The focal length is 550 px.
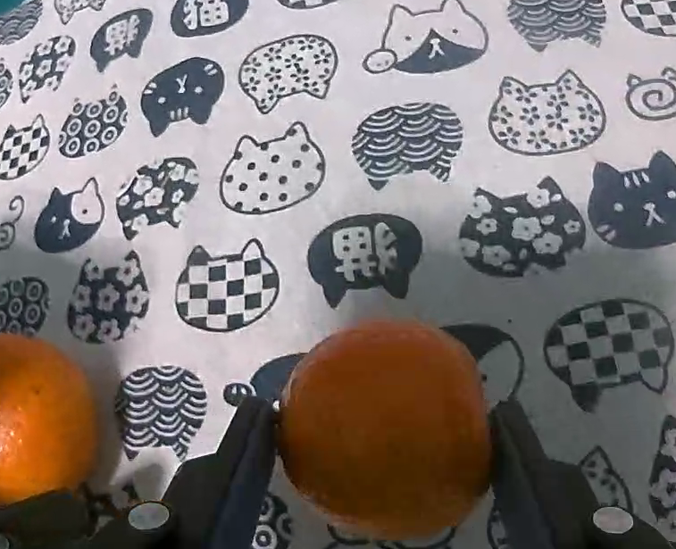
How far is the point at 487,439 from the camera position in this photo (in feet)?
0.332

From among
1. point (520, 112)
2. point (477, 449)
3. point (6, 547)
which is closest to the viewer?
point (6, 547)

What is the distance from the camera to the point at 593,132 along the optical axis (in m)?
0.176

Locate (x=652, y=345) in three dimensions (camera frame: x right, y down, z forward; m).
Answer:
(0.094, 0.022, 0.146)

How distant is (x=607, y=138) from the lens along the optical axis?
0.173 m

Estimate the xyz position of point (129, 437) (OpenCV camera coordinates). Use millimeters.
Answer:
(-77, 59, 186)

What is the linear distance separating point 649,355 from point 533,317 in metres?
0.039

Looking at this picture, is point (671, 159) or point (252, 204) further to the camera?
point (252, 204)

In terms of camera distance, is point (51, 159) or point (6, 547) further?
point (51, 159)

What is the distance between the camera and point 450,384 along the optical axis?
9.9 cm

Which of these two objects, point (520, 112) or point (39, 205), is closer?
point (520, 112)

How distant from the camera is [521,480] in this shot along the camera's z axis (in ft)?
0.282

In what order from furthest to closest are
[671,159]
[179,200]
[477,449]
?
1. [179,200]
2. [671,159]
3. [477,449]

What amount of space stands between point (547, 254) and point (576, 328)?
0.085 ft

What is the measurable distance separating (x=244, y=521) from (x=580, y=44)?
0.198m

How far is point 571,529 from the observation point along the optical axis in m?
0.071

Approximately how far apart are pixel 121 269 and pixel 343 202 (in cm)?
9.4

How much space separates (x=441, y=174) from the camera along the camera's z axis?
189 millimetres

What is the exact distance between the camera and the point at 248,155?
0.696 feet

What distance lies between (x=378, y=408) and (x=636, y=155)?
135 mm

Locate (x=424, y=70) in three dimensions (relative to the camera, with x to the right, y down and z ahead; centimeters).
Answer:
(3.3, -7.9, 20.2)

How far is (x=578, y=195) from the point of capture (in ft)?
0.561
